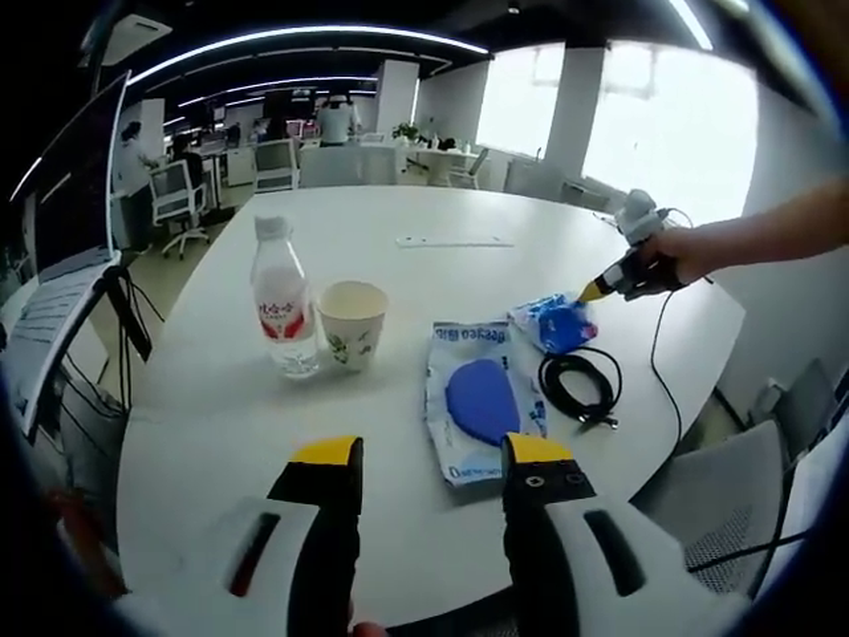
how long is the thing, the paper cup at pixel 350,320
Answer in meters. I'd put the paper cup at pixel 350,320 at 0.089 meters.
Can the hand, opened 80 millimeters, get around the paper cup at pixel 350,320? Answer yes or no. Yes
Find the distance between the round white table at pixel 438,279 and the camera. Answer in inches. That's 19.0 inches.
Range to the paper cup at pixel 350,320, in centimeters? I'd say 24.7 centimeters.
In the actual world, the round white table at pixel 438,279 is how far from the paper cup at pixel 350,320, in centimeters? They're about 26.0 centimeters apart.
